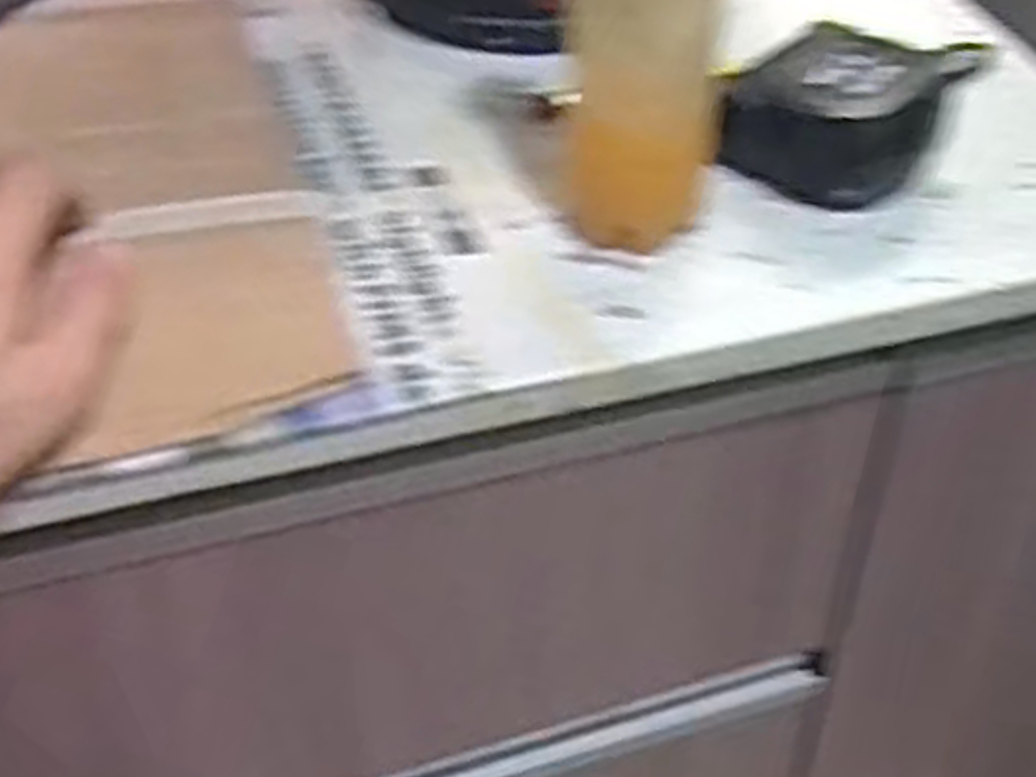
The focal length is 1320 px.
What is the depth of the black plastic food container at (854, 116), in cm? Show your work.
Edges: (726, 75), (972, 75)
Real span ≈ 9.8 cm
Apparent span = 972 − 726 = 246 px
Distance = focal length × real span / apparent span = 1320 × 9.8 / 246 = 52.6 cm
